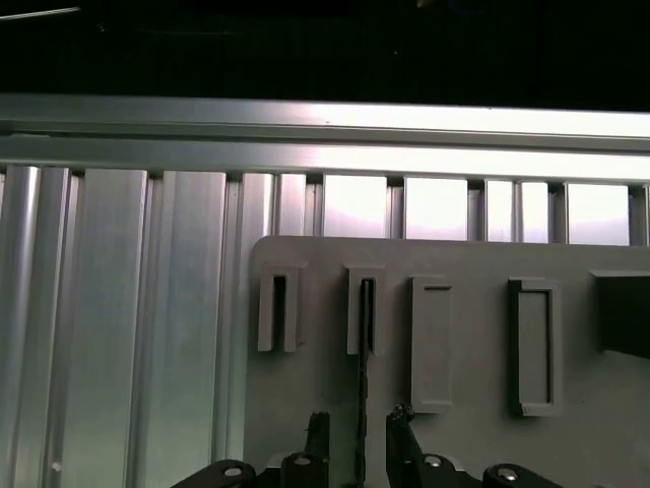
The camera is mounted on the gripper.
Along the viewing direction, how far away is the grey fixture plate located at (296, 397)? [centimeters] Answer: roughly 18.5 cm
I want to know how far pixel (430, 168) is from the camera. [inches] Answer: roughly 7.7 in
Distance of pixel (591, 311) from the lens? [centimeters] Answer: roughly 18.6 cm
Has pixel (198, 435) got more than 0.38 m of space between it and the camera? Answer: nope
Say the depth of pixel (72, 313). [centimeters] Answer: roughly 19.2 cm
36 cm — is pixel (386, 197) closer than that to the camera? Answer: yep
